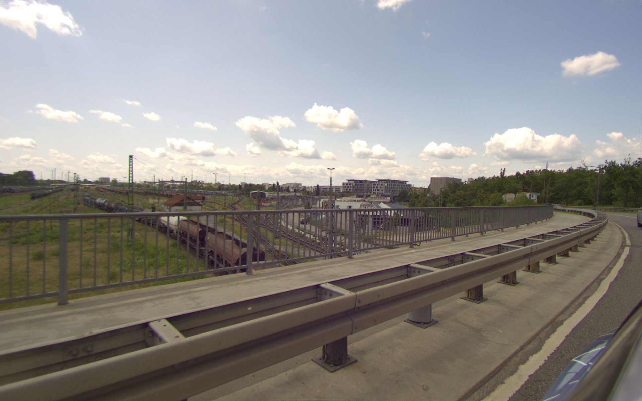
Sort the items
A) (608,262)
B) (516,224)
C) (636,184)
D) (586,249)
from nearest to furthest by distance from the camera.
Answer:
1. (608,262)
2. (586,249)
3. (516,224)
4. (636,184)

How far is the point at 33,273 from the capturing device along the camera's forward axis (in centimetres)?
3642

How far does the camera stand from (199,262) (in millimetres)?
42391

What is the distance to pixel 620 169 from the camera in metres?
51.4

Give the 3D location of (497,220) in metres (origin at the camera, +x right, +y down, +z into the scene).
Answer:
(6.90, 0.89, 12.68)

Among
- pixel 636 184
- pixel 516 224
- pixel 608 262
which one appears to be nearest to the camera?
pixel 608 262

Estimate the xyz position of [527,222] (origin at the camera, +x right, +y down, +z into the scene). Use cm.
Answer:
(1025, 120, 1615)

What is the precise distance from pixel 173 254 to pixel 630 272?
45403mm

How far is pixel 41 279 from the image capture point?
34114 millimetres

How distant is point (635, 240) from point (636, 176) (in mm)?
51149

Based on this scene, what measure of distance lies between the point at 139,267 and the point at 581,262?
42230 millimetres

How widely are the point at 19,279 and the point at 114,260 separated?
8817 millimetres

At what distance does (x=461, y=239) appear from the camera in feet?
33.8

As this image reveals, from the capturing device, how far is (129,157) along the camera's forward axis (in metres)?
51.4

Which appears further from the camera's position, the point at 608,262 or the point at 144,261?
the point at 144,261

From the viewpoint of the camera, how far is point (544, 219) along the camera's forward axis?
20176 millimetres

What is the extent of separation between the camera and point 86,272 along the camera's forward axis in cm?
3733

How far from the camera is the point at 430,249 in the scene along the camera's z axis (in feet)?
26.7

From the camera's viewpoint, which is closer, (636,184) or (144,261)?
(144,261)

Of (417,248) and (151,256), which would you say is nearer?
(417,248)

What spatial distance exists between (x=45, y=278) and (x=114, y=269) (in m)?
6.46

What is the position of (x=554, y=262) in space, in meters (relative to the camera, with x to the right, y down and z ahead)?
(5.08, 1.35, 7.09)

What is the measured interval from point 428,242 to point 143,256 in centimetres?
4393
